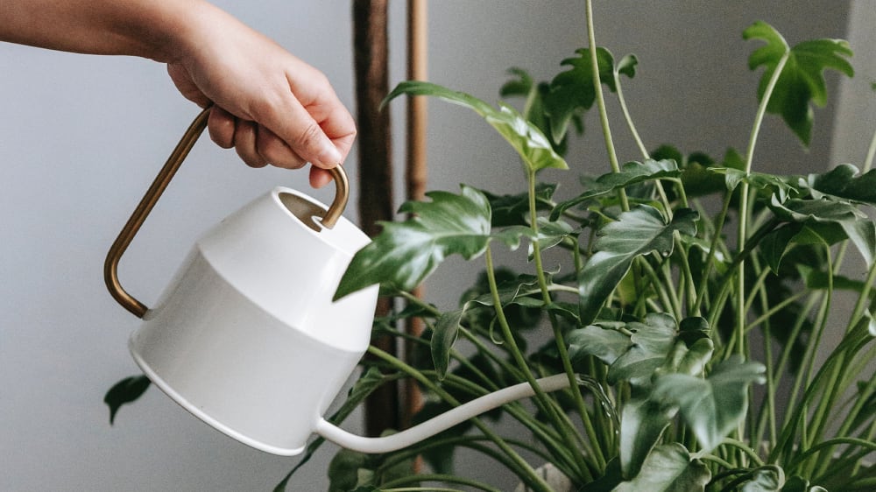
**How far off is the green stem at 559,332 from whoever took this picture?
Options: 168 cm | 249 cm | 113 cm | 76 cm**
76 cm

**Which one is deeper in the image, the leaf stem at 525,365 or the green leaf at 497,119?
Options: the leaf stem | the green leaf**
the leaf stem

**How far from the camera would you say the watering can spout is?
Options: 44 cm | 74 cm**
74 cm

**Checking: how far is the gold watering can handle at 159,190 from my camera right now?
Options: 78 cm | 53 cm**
78 cm

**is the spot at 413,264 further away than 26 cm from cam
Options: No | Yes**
Yes

